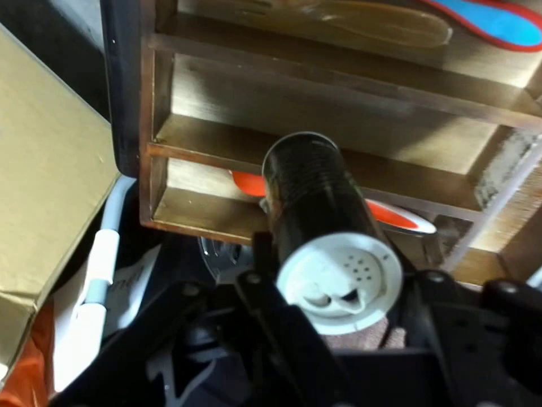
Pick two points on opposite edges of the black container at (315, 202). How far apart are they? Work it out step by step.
Real span ≈ 3.7 cm
Opposite edges: (267, 203), (354, 184)
Apparent span = √((354 - 267)² + (203 - 184)²) = 89 px
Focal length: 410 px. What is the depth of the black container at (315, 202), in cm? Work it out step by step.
Distance = focal length · real span / apparent span = 410 · 3.7 / 89 = 17.0 cm
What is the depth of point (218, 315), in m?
0.116
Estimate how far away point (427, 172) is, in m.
0.320
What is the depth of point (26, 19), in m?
1.006
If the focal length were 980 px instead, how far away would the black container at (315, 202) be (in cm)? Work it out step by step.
Distance = focal length · real span / apparent span = 980 · 3.7 / 89 = 40.7 cm
